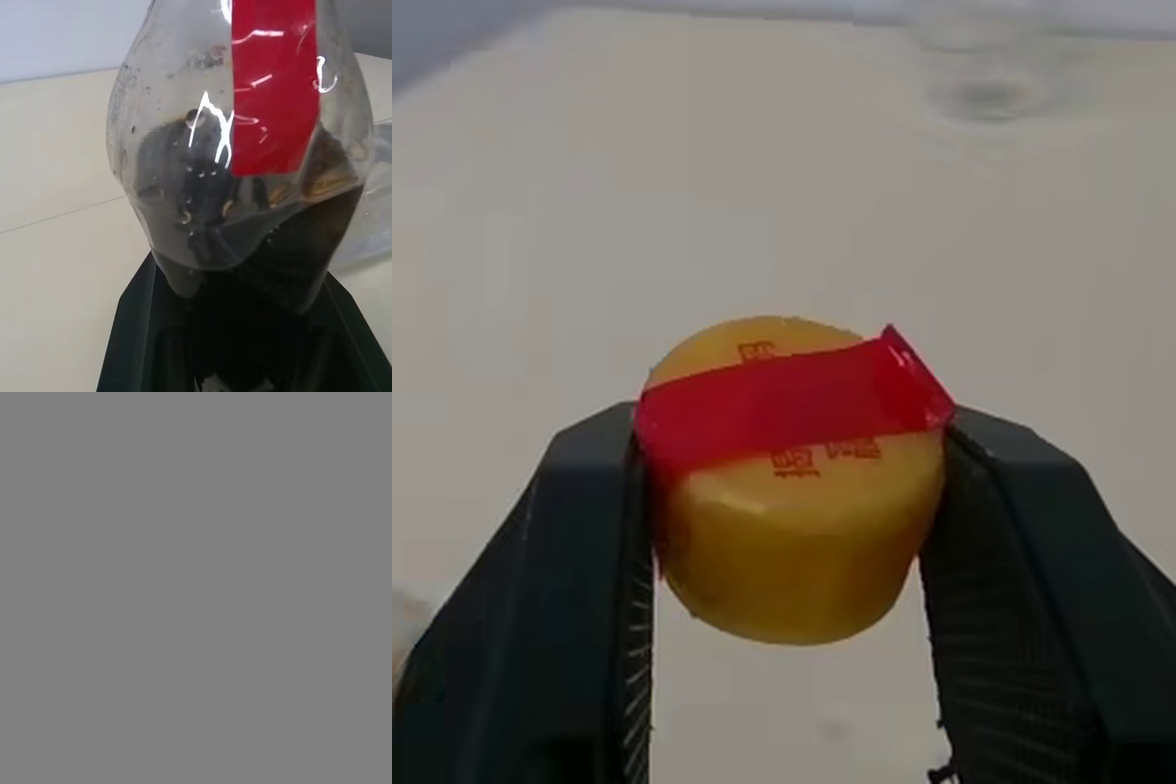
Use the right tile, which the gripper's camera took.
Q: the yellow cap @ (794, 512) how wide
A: about 2.4cm
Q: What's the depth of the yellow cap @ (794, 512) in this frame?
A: about 7.9cm
